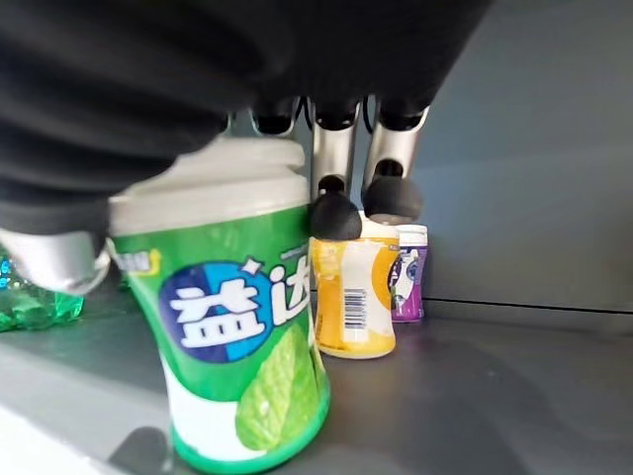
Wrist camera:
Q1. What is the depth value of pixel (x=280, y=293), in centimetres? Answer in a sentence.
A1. Pixel (x=280, y=293) appears at a camera distance of 8.6 centimetres.

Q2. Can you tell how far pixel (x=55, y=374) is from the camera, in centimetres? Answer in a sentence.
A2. The depth of pixel (x=55, y=374) is 16.9 centimetres.

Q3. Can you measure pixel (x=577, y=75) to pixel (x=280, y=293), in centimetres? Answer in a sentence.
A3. In the real scene, pixel (x=577, y=75) and pixel (x=280, y=293) are separated by 32.4 centimetres, point to point.

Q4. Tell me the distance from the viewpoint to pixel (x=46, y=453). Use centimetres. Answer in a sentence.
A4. Seen from the camera, pixel (x=46, y=453) lies at a depth of 10.4 centimetres.

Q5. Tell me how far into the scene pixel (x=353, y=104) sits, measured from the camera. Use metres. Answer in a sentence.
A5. In camera coordinates, pixel (x=353, y=104) has a depth of 0.101 metres.

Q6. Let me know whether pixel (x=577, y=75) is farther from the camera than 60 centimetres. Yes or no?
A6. no

